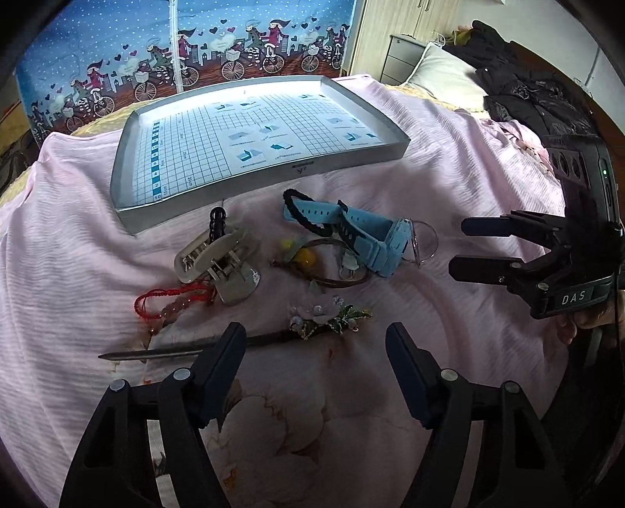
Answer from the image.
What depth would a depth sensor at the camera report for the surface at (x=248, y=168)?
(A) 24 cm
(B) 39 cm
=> (A) 24 cm
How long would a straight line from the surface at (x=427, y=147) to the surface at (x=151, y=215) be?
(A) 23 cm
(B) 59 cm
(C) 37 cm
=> (C) 37 cm
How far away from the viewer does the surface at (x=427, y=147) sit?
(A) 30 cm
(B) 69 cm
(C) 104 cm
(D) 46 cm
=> (A) 30 cm
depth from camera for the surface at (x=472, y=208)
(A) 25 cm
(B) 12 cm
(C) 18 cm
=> (A) 25 cm
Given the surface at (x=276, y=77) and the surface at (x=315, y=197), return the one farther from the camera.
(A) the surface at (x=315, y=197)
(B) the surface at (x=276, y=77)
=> (B) the surface at (x=276, y=77)
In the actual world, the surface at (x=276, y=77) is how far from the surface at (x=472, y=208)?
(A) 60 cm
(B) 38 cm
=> (B) 38 cm
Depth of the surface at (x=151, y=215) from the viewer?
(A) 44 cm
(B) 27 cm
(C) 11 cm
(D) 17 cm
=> (D) 17 cm
